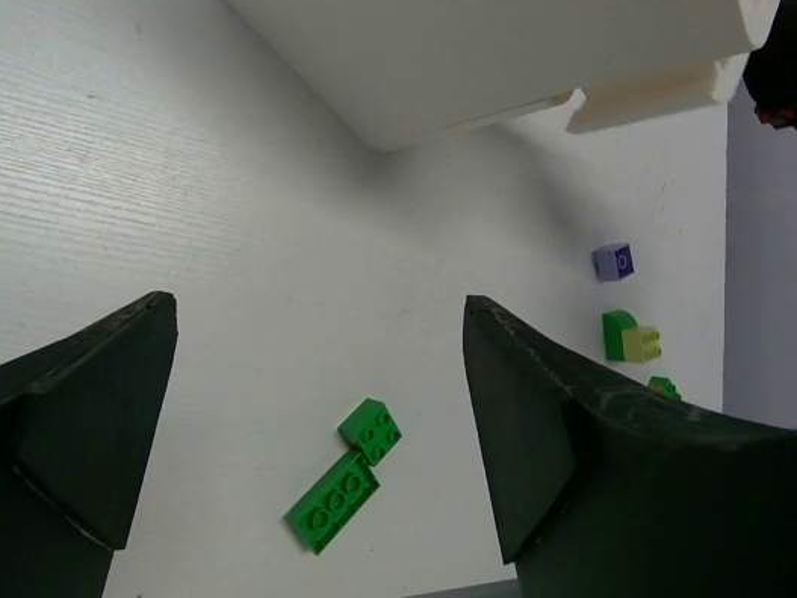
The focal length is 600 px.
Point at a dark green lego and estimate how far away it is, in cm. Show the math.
Position in the image: (368, 430)
Edges: (353, 411), (391, 449)
Apparent size = √((391 - 353)² + (449 - 411)²) = 54 px
Physical size ≈ 3.7 cm
Depth = focal length · physical size / apparent size = 600 · 3.7 / 54 = 41.1 cm
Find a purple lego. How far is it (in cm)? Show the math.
Position in the image: (613, 258)
Edges: (594, 266), (632, 259)
Apparent size = √((632 - 594)² + (266 - 259)²) = 39 px
Physical size ≈ 3.8 cm
Depth = focal length · physical size / apparent size = 600 · 3.8 / 39 = 58.5 cm
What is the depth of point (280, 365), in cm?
39.0
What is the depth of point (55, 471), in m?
0.088
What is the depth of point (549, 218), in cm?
56.4
